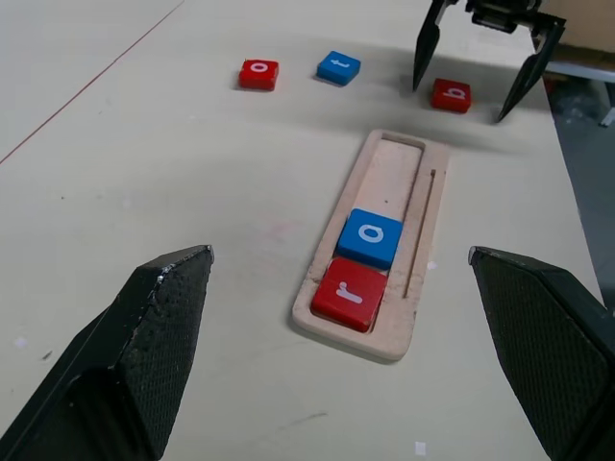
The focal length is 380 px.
> Of point (409,379) and point (281,203), which has the smaller depth?
point (409,379)
> how much further is point (494,94) than point (552,200) from the cam
Use cm.
about 8.5 cm
> How far is point (328,261) from where the picture was taken? Use cm.
about 21.4 cm
> For this image, determine the depth of point (57,331). Use cm.
about 18.8 cm
> For this image, determine the depth of point (355,102). Use cm.
about 32.8 cm
> how far point (409,379) from point (57,331)
Use cm.
about 17.5 cm
